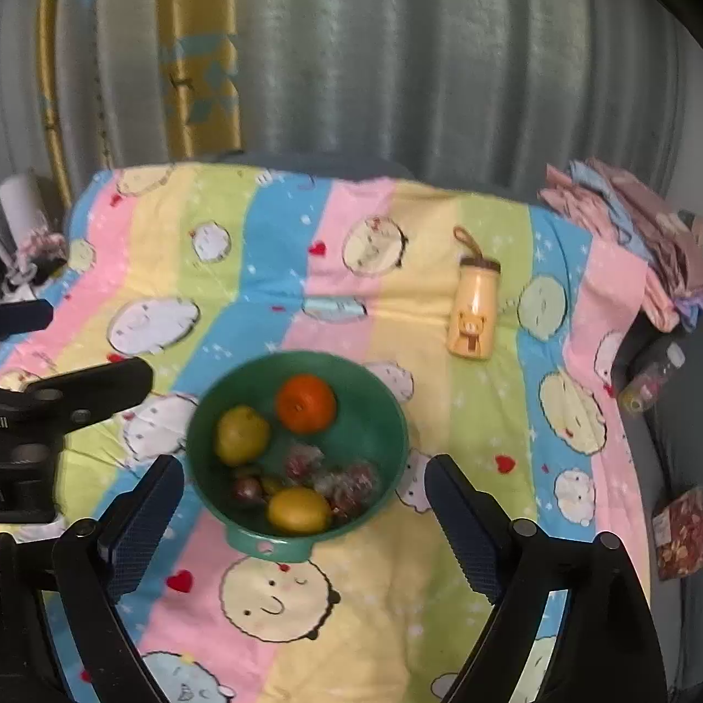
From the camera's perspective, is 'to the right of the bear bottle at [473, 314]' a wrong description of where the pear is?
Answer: Yes.
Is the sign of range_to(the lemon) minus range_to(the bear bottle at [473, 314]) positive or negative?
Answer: Negative.
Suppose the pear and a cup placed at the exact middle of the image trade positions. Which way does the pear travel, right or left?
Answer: Right.
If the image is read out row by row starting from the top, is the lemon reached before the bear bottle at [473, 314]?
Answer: No.
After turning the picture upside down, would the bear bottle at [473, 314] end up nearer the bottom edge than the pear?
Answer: Yes.
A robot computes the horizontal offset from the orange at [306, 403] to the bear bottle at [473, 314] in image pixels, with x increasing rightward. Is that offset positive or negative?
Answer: Positive.
